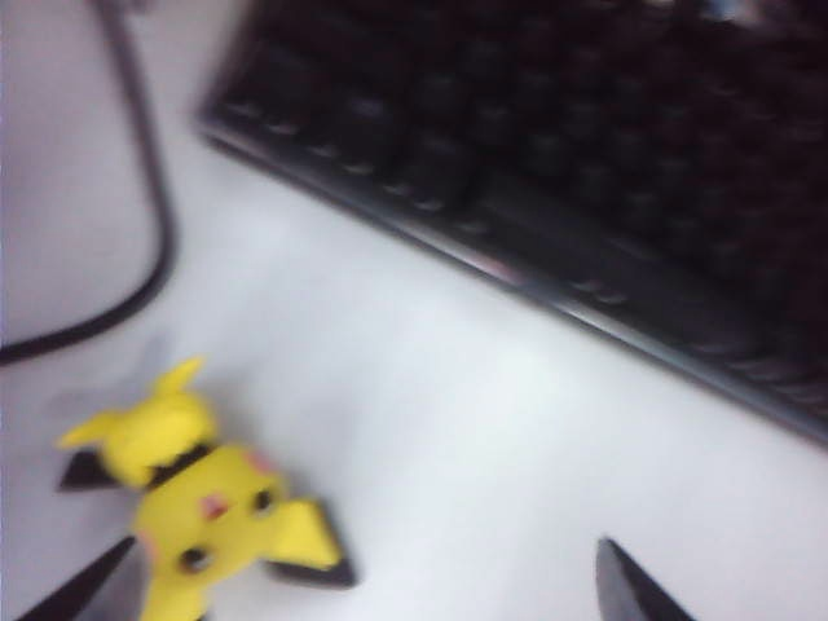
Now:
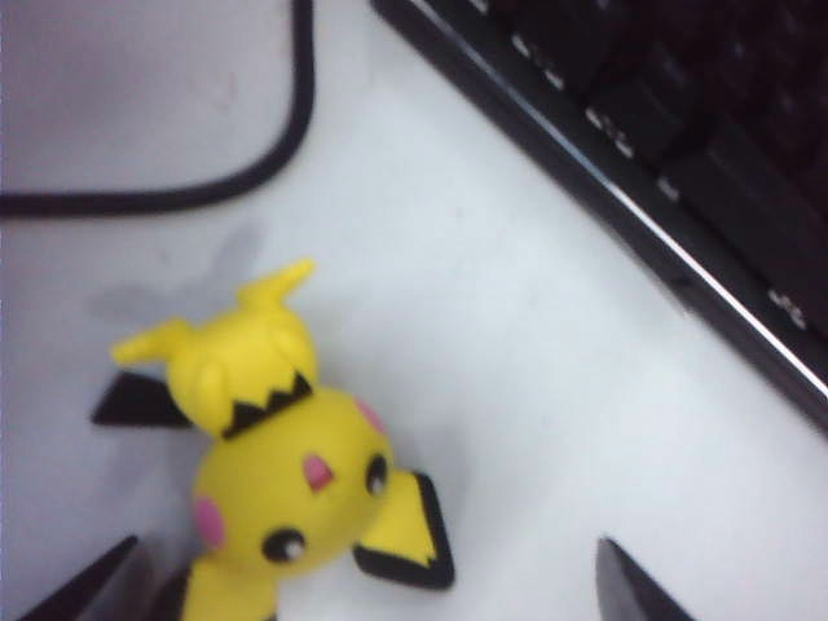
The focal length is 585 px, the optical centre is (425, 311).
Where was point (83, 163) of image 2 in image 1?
[12, 321]
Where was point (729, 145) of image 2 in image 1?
[498, 189]
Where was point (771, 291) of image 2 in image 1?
[571, 282]
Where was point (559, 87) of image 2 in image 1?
[363, 172]
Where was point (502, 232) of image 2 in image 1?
[354, 286]
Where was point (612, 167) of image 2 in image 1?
[420, 222]
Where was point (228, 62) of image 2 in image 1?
[105, 218]
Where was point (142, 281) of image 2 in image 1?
[73, 394]
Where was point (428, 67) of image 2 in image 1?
[266, 177]
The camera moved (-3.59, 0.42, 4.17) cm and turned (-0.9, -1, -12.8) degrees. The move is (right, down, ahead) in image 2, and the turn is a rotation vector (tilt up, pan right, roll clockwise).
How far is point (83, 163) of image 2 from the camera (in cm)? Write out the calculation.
Match in image 1: (12, 321)
Lens distortion: small
With the camera's turn undone = (12, 321) rotated by (0.9, 1, 12.8) degrees = (36, 222)
Disparity in y = 222 - 163 = 59 px
Pixels from centre = 222 - 311 = -89 px
Depth = (focal length · move down - pixels from centre · move ahead) / disparity = (585 · 0.42 - (-89) · 4.17) / 59 = (245.7 - (-371.13)) / 59 = 616.83 / 59 = 10.5 cm
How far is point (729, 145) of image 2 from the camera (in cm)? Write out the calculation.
Match in image 1: (498, 189)
Lens distortion: small
With the camera's turn undone = (498, 189) rotated by (0.9, 1, 12.8) degrees = (535, 200)
Disparity in x = 535 - 729 = -194 px
Pixels from centre = 535 - 425 = 110 px
Depth = (focal length · move right - pixels from centre · move ahead) / disparity = (585 · (-3.59) - 110 · 4.17) / (-194) = (-2100.15 - 458.7) / (-194) = -2558.85 / (-194) = 13.2 cm
